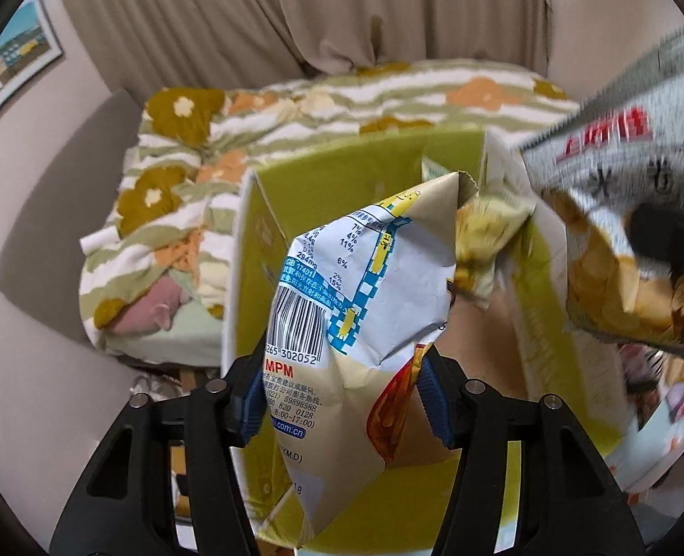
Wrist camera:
Of pixel column 327, row 97 and pixel column 465, row 118, which is a longer way from the camera? Tell me briefly. It's pixel column 327, row 97.
Please report the distance between the lens and the open lime-green cardboard box at column 331, row 166. Report lengths in cm. Tell me briefly. The camera is 25.5 centimetres from the open lime-green cardboard box at column 331, row 166.
What's the spatial distance between the open lime-green cardboard box at column 331, row 166 and the crumpled cream-and-white foil snack bag at column 349, row 311 in cm? Tell me briefly. Approximately 20.5 centimetres.
I'd like to know the distance between pixel column 499, row 289 and pixel column 465, row 118. Report lengths in cm. Tell me briefly. 63.7 centimetres or so.
The crumpled cream-and-white foil snack bag at column 349, row 311 is how far from the camera in cm? Tell me briefly. The camera is 8.7 centimetres from the crumpled cream-and-white foil snack bag at column 349, row 311.
Let me know the depth of pixel column 235, row 69. Report lengths in cm. Tell me briefly. 95.7 centimetres or so.
